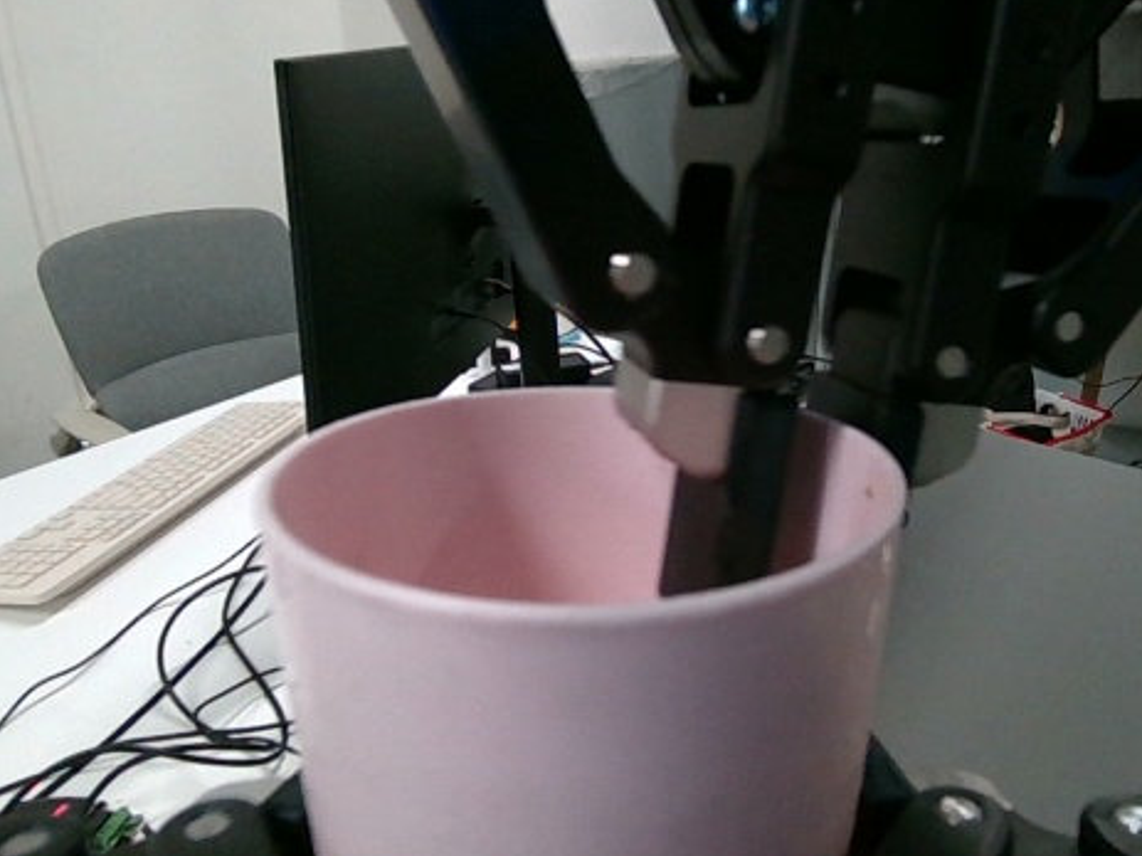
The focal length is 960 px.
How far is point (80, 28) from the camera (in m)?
2.00
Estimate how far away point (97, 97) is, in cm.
205.0
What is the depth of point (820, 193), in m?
0.11
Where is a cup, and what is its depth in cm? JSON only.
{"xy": [566, 768], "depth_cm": 7.7}
